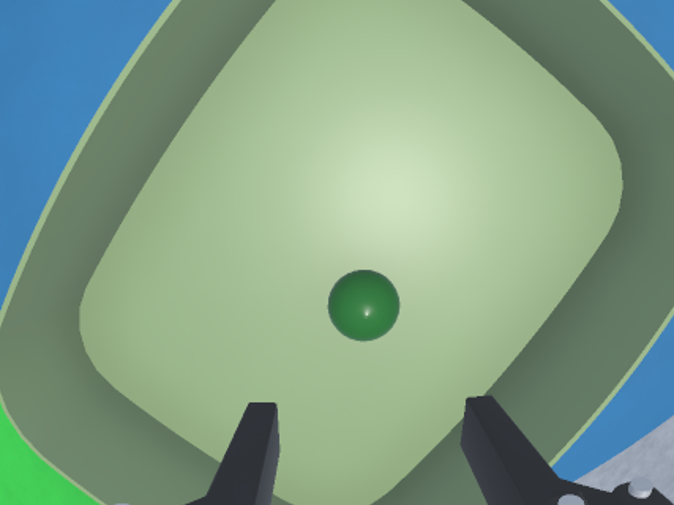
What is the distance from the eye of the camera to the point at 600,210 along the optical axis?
212 millimetres

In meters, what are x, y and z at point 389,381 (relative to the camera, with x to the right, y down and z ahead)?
(0.028, 0.068, 0.230)

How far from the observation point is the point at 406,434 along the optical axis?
236mm

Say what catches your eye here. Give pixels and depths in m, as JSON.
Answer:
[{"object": "bin", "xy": [324, 160], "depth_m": 0.209}, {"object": "ball", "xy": [363, 305], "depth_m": 0.188}]

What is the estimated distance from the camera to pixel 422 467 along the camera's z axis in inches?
9.18

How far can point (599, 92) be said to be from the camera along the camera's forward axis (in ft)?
0.588

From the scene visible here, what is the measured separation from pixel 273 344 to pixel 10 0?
0.876 feet

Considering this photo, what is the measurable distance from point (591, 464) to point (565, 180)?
193mm

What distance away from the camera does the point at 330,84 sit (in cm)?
20.2

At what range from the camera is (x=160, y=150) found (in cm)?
20.1

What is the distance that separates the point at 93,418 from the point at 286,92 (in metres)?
0.196

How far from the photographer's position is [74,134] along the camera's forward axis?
209mm

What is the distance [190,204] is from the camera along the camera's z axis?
0.699ft

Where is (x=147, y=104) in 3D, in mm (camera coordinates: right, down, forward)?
(-74, -57, 157)

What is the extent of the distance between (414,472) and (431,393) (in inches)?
2.06
